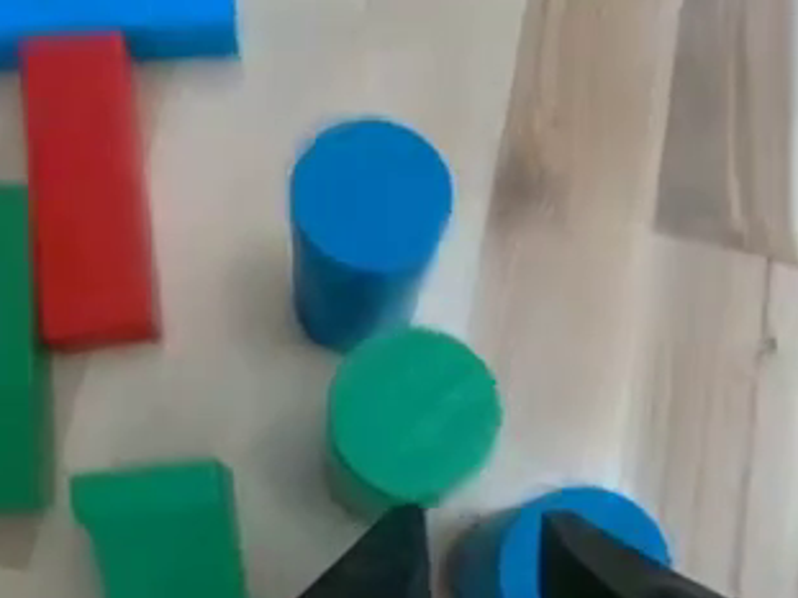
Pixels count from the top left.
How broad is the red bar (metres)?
0.026m.
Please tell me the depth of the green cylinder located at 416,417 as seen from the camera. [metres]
0.142m.
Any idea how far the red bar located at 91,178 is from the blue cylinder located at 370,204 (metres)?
0.081m.
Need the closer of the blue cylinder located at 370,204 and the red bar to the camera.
The blue cylinder.
